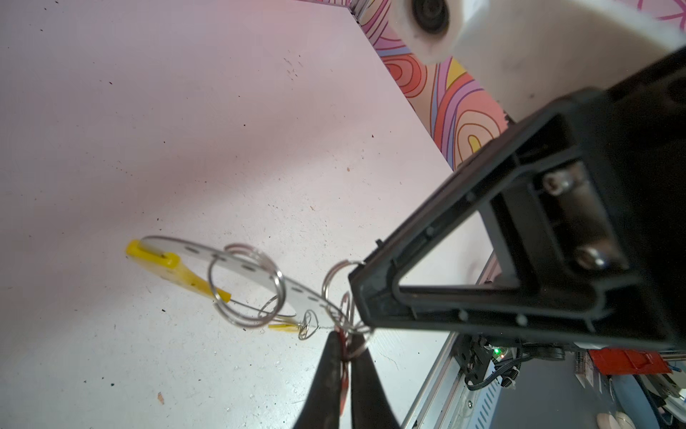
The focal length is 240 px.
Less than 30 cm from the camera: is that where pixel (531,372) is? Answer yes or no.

No.

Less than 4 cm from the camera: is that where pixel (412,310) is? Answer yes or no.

No.

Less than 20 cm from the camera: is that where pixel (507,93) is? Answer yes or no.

Yes.

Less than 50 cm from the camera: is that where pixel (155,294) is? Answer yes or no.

Yes.

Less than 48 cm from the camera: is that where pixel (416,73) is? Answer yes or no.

No.

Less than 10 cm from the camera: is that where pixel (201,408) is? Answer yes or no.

No.

